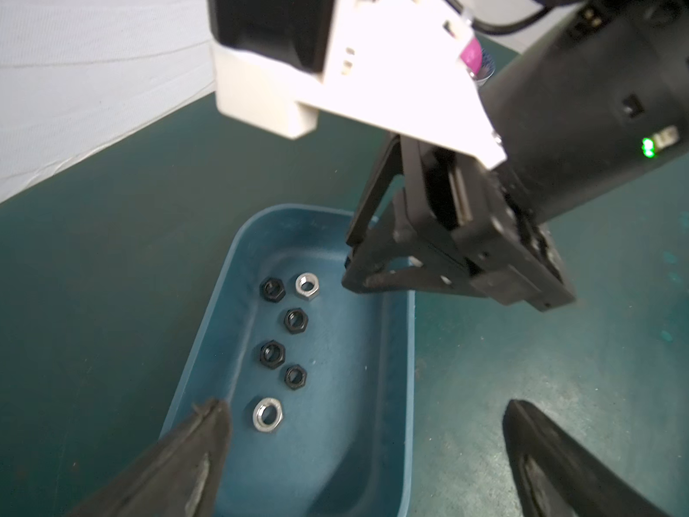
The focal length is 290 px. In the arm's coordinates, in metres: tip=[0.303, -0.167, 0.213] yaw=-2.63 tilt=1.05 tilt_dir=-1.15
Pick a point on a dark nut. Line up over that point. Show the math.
Dark nut: pixel (295, 374)
Where the gripper would land: (336, 441)
Error right in the picture ~ -0.042 m
Error up in the picture ~ 0.050 m
Picture right, in the arm's axes = (cos(yaw), sin(yaw)) = (cos(-2.63), sin(-2.63)) = (-0.872, -0.490)
Picture up, in the arm's axes = (-sin(yaw), cos(yaw)) = (0.490, -0.872)
Move = error right * picture right + error up * picture up = -0.042 * (-0.872, -0.490) + 0.050 * (0.490, -0.872) = (0.061, -0.023) m
Target = tip + move = (0.303, -0.167) + (0.061, -0.023) = (0.364, -0.190) m
Length of the move = sqrt(0.061**2 + (-0.023)**2) = 0.065 m
Lined up to begin with (within 0.02 m)? 0.065 >= 0.02, so no
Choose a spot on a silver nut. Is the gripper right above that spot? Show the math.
Silver nut: pixel (268, 416)
Where the gripper would land: (336, 441)
Error right in the picture ~ -0.061 m
Error up in the picture ~ 0.017 m
Picture right, in the arm's axes = (cos(yaw), sin(yaw)) = (cos(-2.63), sin(-2.63)) = (-0.872, -0.490)
Picture up, in the arm's axes = (-sin(yaw), cos(yaw)) = (0.490, -0.872)
Move = error right * picture right + error up * picture up = -0.061 * (-0.872, -0.490) + 0.017 * (0.490, -0.872) = (0.062, 0.015) m
Target = tip + move = (0.303, -0.167) + (0.062, 0.015) = (0.365, -0.152) m
Length of the move = sqrt(0.062**2 + 0.015**2) = 0.064 m
Lined up (within 0.02 m)? 0.064 >= 0.02, so no
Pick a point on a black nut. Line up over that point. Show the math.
Black nut: pixel (271, 352)
Where the gripper would land: (336, 441)
Error right in the picture ~ -0.066 m
Error up in the picture ~ 0.068 m
Picture right, in the arm's axes = (cos(yaw), sin(yaw)) = (cos(-2.63), sin(-2.63)) = (-0.872, -0.490)
Picture up, in the arm's axes = (-sin(yaw), cos(yaw)) = (0.490, -0.872)
Move = error right * picture right + error up * picture up = -0.066 * (-0.872, -0.490) + 0.068 * (0.490, -0.872) = (0.091, -0.027) m
Target = tip + move = (0.303, -0.167) + (0.091, -0.027) = (0.394, -0.194) m
Length of the move = sqrt(0.091**2 + (-0.027)**2) = 0.095 m
Lined up to begin with (within 0.02 m)? 0.095 >= 0.02, so no
